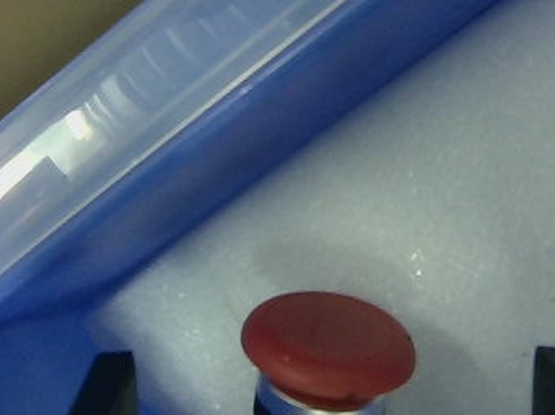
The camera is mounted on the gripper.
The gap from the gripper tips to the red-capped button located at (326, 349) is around 0.006 meters.
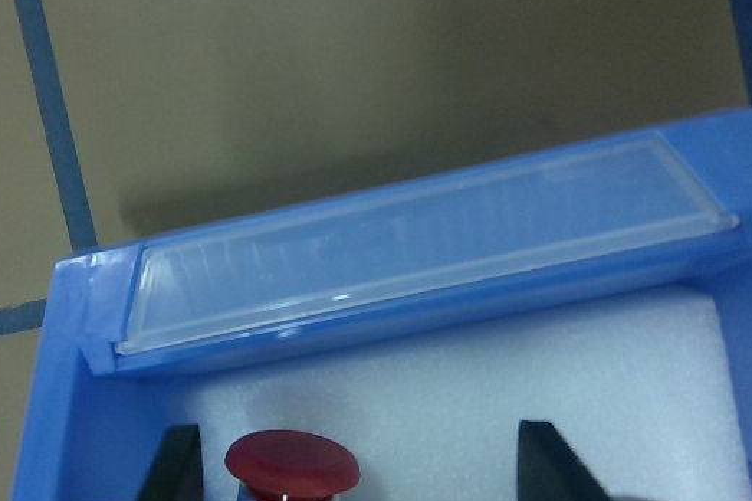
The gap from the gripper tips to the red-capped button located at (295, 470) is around 0.028 meters.
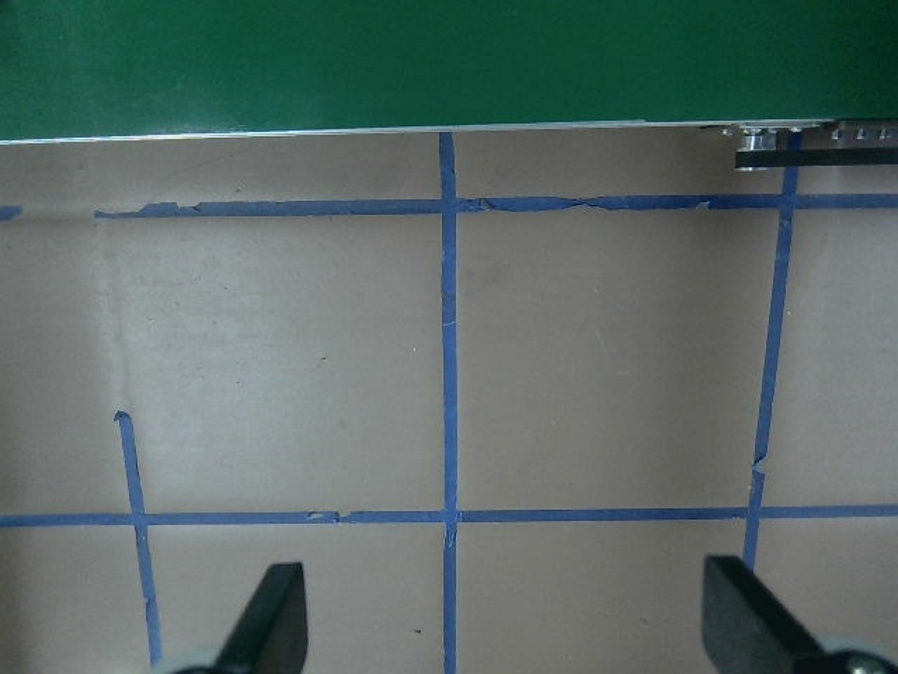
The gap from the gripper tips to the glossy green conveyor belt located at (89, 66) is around 0.367 meters.
